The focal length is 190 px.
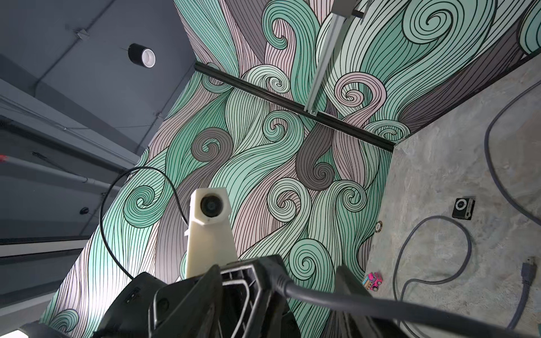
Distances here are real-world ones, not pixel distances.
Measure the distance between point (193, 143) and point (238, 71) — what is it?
1.112 ft

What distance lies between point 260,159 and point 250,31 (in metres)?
0.41

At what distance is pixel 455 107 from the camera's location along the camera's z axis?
0.54 metres

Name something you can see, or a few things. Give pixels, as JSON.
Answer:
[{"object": "free plug", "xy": [528, 269]}]

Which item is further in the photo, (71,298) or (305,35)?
(71,298)

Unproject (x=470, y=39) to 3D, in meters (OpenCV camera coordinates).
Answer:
(0.431, -0.263, 0.418)

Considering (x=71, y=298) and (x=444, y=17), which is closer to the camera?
(x=444, y=17)

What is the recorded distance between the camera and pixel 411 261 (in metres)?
0.47

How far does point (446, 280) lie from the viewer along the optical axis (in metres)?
0.34

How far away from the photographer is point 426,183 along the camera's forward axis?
518 millimetres

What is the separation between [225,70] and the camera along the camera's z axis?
0.83 metres

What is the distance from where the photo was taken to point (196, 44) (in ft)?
2.52

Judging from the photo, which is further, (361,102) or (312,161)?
(312,161)

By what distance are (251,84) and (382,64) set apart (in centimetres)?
50.8

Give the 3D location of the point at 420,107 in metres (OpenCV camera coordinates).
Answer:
(0.459, -0.177, 0.602)

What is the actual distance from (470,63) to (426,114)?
17.9 centimetres

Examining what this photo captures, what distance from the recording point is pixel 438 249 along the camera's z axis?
1.334ft

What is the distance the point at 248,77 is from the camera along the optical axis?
0.81 metres
